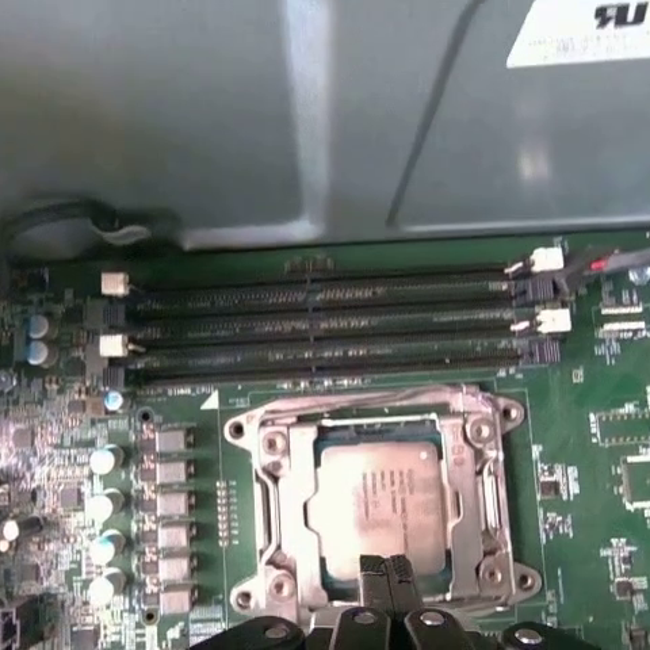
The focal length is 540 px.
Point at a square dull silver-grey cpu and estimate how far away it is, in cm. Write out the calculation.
Pixel: (354, 481)
Edge pixels: (255, 508), (505, 498)
Size in the image = √((505 - 255)² + (508 - 498)²) = 250 px
True size ≈ 8.2 cm
Distance = focal length · true size / size in the image = 540 · 8.2 / 250 = 17.7 cm
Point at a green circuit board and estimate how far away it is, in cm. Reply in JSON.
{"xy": [634, 443], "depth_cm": 18.4}
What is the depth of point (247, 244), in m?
0.193
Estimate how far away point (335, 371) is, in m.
0.185
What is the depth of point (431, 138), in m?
0.123
